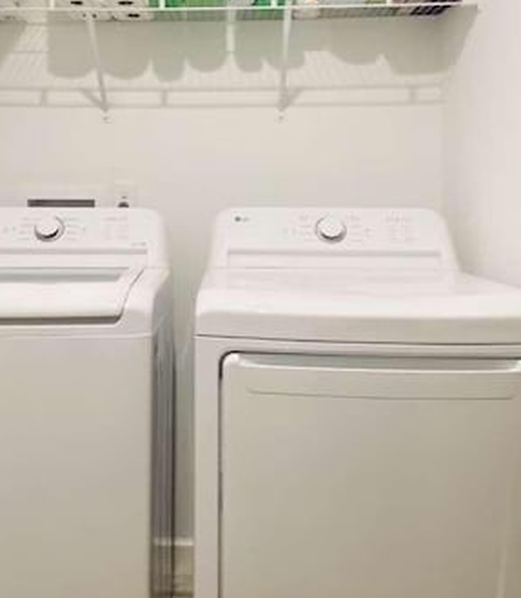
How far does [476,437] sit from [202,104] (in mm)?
1360

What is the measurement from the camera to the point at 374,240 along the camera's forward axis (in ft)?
6.80

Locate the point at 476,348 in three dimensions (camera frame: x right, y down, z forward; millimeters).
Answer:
(382, 89, 1402)

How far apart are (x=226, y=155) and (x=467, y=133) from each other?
68cm

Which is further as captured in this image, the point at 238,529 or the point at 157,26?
the point at 157,26

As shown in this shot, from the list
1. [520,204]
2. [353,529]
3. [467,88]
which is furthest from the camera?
[467,88]

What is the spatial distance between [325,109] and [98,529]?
4.75 feet

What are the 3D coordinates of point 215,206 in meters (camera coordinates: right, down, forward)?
(-0.14, -0.27, 2.32)

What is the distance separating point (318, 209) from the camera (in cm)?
211

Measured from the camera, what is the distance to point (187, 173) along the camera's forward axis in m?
2.32

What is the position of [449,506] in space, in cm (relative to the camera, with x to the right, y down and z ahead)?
(33, 37, 138)

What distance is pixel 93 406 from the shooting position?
138 centimetres

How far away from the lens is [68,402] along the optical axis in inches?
54.3

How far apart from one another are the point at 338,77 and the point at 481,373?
48.6 inches

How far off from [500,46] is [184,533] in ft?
5.20

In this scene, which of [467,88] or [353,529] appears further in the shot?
[467,88]

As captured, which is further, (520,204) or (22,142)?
(22,142)

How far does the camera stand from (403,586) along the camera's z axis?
1.38 m

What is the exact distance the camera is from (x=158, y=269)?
74.2 inches

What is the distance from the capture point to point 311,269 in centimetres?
201

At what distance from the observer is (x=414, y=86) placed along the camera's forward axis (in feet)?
7.70

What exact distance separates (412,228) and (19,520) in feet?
4.11

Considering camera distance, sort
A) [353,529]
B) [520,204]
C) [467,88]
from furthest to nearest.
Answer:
[467,88]
[520,204]
[353,529]
